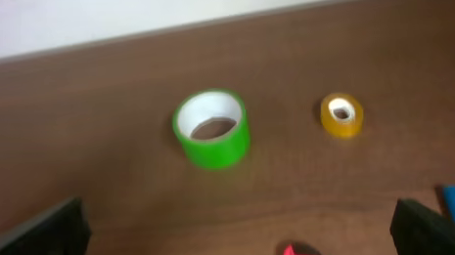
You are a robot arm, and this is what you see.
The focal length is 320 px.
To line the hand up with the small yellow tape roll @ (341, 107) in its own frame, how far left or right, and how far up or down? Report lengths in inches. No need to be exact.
5 inches right, 5 inches down
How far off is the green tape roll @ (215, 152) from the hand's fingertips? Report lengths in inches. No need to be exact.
~11 inches
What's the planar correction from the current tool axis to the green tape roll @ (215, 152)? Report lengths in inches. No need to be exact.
1 inch left, 6 inches down
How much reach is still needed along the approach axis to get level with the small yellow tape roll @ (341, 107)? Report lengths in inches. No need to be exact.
~12 inches
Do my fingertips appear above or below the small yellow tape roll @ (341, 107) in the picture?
below
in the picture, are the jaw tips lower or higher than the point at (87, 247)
higher
